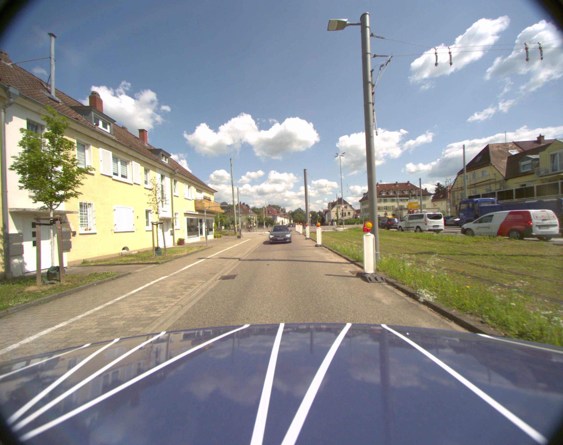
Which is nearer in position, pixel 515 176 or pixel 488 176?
pixel 515 176

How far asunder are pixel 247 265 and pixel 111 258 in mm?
7869

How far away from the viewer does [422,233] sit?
61.9 feet

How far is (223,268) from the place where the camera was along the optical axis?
775 cm

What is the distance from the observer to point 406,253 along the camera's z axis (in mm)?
10202

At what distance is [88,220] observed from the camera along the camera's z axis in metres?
9.51

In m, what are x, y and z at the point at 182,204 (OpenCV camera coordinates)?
(-9.20, -1.86, 18.12)

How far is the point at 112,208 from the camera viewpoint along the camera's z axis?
10.7m

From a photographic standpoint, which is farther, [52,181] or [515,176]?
[515,176]

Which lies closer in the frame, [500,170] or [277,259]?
[277,259]

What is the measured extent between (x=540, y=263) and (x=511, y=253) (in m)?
2.03

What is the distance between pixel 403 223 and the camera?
21742 mm

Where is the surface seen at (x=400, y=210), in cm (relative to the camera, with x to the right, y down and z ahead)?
(4363, -532, 7323)

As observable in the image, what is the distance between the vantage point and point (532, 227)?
35.1 ft

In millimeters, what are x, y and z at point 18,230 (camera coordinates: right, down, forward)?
(-9190, 191, 6882)

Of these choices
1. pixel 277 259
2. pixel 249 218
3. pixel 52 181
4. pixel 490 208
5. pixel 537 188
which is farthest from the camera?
pixel 249 218

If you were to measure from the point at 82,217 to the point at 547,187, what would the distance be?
1426 inches

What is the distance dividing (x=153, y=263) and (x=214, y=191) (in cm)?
1819

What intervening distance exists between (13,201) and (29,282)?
2.89 m

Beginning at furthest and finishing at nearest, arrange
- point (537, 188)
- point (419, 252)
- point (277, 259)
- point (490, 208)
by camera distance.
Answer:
point (537, 188) → point (490, 208) → point (419, 252) → point (277, 259)

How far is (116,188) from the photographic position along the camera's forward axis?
432 inches

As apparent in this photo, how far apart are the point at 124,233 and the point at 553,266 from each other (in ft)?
61.5

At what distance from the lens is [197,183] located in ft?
69.0
